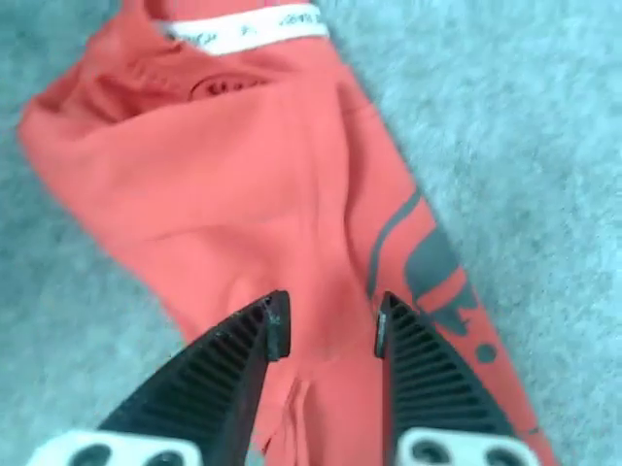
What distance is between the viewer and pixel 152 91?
145 millimetres

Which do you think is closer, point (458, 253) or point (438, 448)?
point (438, 448)

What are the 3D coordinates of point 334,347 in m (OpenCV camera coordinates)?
(0.006, 0.046, 0.175)

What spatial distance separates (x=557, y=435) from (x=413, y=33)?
20.6 cm

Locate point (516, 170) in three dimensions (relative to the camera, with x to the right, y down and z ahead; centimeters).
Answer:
(8.4, -2.7, 18.9)

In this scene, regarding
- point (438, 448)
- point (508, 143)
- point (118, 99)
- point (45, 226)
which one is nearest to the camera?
point (438, 448)

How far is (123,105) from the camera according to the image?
14.5 cm

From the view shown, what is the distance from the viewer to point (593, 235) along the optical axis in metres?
0.202

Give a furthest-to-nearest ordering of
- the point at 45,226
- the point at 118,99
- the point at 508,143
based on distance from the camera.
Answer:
the point at 508,143 > the point at 45,226 > the point at 118,99

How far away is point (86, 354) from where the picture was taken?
179mm

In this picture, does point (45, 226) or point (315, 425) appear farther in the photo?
point (315, 425)

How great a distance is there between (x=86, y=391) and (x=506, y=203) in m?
0.196

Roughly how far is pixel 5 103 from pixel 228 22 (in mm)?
85

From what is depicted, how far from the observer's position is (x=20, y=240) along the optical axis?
0.166 meters

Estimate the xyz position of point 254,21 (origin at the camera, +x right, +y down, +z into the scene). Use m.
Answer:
(-0.024, -0.075, 0.156)

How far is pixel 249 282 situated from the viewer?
6.19 inches

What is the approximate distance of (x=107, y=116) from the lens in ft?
0.469

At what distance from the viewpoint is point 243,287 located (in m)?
0.157

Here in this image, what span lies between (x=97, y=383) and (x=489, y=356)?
6.54 inches

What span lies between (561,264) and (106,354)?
20.3cm

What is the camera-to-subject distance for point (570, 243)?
0.201 m

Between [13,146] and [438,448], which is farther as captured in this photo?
[13,146]

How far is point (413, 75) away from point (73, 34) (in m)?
0.126
